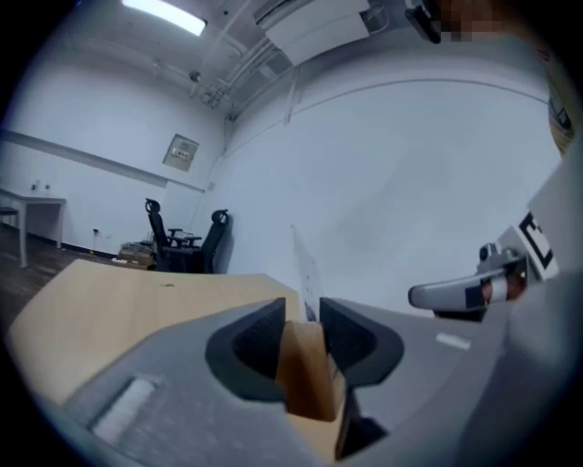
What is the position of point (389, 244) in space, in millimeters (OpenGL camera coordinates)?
(355, -44, -466)

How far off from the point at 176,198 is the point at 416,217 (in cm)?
261.0

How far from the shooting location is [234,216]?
1.271 meters

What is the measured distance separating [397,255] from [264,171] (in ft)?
3.572

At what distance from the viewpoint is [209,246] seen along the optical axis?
1.159 meters

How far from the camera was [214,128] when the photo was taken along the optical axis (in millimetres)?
1771

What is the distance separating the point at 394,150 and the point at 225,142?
253.6 centimetres

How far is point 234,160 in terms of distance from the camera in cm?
159.2

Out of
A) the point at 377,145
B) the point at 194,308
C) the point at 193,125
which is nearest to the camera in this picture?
the point at 194,308

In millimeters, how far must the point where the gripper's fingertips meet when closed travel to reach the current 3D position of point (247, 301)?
461

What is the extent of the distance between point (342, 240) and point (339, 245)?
29 millimetres

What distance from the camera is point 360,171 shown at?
1.915 ft

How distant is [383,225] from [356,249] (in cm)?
14.4

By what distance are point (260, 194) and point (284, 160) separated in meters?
0.329

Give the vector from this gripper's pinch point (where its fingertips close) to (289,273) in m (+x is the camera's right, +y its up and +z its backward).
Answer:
(-0.047, -0.167, -0.634)

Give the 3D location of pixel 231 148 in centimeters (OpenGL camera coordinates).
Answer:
(-96.9, 128.2, -176.5)

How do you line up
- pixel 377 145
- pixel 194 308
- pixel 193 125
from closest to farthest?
1. pixel 194 308
2. pixel 377 145
3. pixel 193 125

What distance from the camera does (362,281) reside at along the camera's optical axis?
0.504m

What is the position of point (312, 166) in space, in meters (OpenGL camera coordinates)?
(0.099, 0.398, -0.766)

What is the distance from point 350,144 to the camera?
2.081 feet

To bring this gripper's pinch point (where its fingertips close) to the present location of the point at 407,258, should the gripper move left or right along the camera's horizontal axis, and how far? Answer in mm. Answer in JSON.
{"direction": "right", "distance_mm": 395}

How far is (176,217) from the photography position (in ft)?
5.559

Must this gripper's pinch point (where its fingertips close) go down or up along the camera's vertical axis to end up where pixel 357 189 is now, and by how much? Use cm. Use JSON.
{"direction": "up", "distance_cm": 25.5}

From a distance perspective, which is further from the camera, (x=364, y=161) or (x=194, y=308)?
(x=364, y=161)

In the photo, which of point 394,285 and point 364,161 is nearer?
point 394,285

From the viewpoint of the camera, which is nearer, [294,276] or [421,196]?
[421,196]

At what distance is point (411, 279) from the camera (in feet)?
1.289
